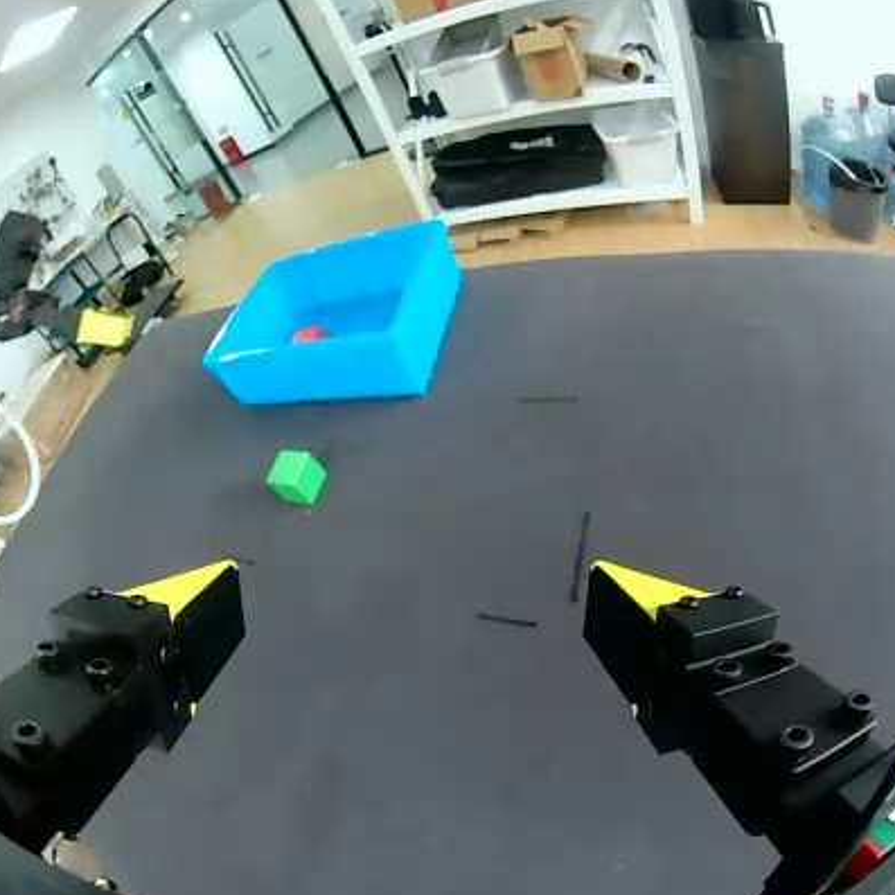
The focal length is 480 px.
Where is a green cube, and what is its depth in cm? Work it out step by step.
Position in the image: (296, 476)
Endpoints: (270, 462), (323, 489)
Apparent size = √((323 − 270)² + (489 − 462)²) = 59 px
Physical size ≈ 4.7 cm
Distance = focal length × physical size ÷ apparent size = 480 × 4.7 ÷ 59 = 38.2 cm
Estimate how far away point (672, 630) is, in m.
0.070
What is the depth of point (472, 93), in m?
1.389
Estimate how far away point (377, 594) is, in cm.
29.3
